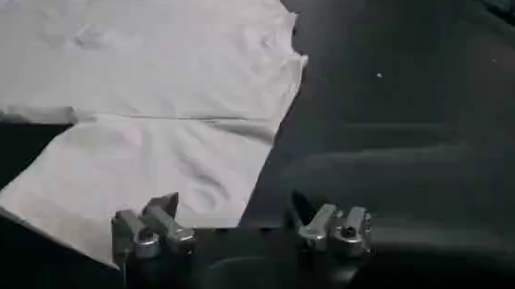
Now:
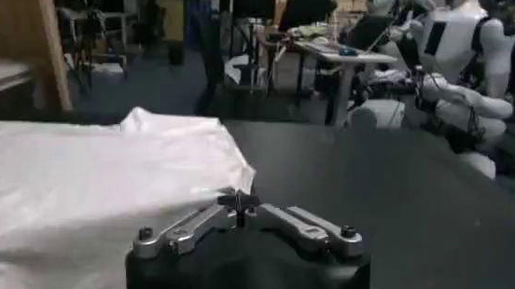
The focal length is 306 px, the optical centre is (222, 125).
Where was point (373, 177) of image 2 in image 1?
[404, 35]
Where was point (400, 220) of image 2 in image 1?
[426, 64]
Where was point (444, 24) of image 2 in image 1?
out of view
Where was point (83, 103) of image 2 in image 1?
hidden
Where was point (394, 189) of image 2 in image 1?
[423, 43]
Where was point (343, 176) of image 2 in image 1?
[376, 35]
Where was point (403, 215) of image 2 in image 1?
[429, 61]
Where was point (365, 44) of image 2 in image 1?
out of view
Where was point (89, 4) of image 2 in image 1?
out of view
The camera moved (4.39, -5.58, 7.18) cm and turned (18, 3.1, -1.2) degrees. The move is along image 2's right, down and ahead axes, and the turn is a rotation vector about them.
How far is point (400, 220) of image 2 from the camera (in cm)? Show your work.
In image 1: (426, 64)
Lens distortion: small
With the camera's turn undone = (426, 64) rotated by (-18, -3.1, 1.2) degrees = (401, 165)
Disparity in y = 165 - 220 = -55 px
Pixels from centre = 165 - 125 = 40 px
Depth = (focal length × move down - pixels from centre × move ahead) / disparity = (306 × (-5.58) - 40 × 7.18) / (-55) = (-1707.48 - 287.2) / (-55) = -1994.68 / (-55) = 36.3 cm
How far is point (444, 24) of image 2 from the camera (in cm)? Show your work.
In image 1: out of view, so can't triangulate
Estimated depth ≈ 163.0 cm
